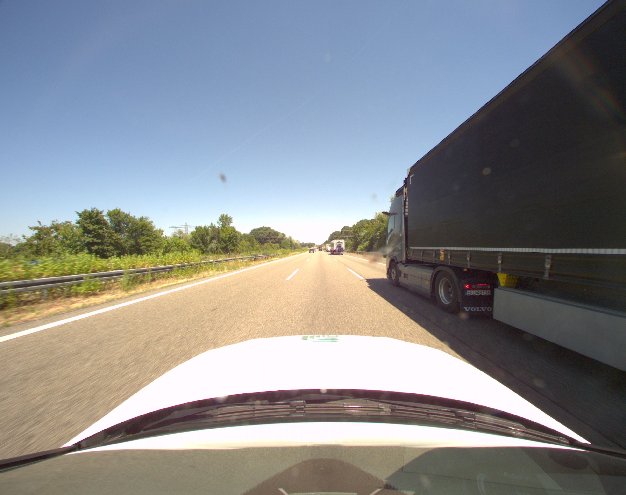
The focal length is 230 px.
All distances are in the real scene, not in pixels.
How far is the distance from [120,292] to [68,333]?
5371 millimetres

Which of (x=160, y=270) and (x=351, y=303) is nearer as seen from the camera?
(x=351, y=303)

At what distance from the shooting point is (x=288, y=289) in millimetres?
9073

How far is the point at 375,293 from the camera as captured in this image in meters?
7.75

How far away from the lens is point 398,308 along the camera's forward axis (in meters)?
5.87

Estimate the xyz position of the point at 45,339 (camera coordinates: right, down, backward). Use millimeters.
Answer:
(-4861, 1638, -4181)

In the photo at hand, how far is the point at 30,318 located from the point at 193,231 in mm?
68880

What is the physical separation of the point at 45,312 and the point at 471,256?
32.6ft

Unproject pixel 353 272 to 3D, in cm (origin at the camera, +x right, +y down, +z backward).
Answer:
(228, 164, -1471)

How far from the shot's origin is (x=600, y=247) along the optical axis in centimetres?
243

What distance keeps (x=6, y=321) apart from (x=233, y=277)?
8.41m

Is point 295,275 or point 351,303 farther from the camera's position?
point 295,275

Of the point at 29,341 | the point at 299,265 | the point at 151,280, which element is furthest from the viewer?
the point at 299,265

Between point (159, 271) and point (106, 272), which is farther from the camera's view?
point (159, 271)

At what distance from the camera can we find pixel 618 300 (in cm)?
273

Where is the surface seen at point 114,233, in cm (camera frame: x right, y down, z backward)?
(-3103, -194, -3581)

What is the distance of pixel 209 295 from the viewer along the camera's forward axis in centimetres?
806

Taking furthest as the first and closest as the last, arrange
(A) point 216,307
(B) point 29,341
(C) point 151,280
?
1. (C) point 151,280
2. (A) point 216,307
3. (B) point 29,341

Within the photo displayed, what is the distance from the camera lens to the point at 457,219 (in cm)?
491

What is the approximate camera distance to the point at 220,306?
21.0ft

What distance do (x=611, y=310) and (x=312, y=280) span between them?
9.54m

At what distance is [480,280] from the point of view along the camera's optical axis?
4.28 metres

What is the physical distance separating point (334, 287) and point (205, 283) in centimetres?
608
